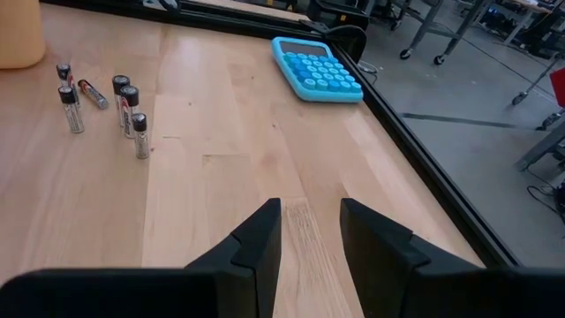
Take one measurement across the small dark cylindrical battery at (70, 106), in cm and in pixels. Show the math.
Physical size ≈ 4.4 cm
Edges: (64, 86), (78, 133)
Size in pixels = √((78 − 64)² + (133 − 86)²) = 49 px
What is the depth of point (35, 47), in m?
0.29
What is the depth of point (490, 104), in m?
3.01
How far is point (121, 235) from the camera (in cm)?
20.1
